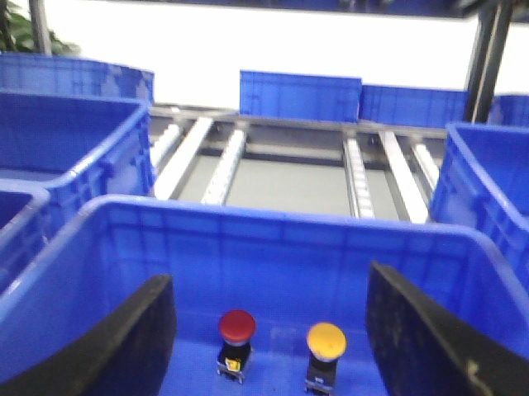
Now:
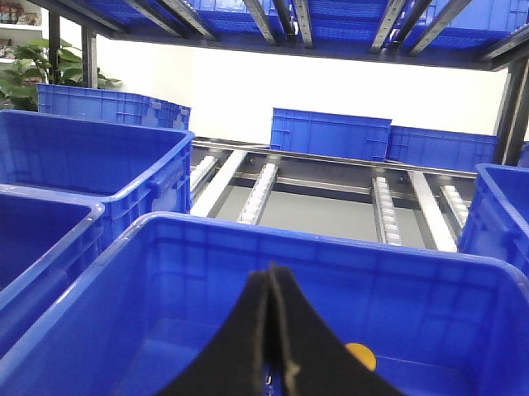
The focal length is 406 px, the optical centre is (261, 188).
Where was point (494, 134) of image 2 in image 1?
[465, 87]
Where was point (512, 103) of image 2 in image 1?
[482, 56]
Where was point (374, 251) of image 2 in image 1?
[341, 227]
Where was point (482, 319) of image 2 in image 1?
[452, 288]
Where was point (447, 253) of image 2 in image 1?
[416, 225]
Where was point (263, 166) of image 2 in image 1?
[231, 133]
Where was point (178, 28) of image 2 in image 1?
out of view
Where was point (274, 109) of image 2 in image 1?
[242, 72]
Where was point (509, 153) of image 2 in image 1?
[480, 107]
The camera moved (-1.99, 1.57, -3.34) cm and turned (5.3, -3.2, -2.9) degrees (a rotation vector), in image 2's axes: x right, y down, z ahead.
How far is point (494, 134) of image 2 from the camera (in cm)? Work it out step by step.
Match in image 1: (465, 87)
Lens distortion: small
With the camera's turn undone = (465, 87) rotated by (-5.3, 3.2, 2.9) degrees = (494, 135)
Parallax in y = 135 - 134 = 1 px, too small to triangulate
Estimated depth: about 183.0 cm
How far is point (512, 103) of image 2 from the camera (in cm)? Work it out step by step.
Match in image 1: (482, 56)
Lens distortion: small
With the camera's turn undone = (482, 56) rotated by (-5.3, 3.2, 2.9) degrees = (512, 105)
Parallax in y = 105 - 103 = 2 px, too small to triangulate
Estimated depth: about 174.8 cm
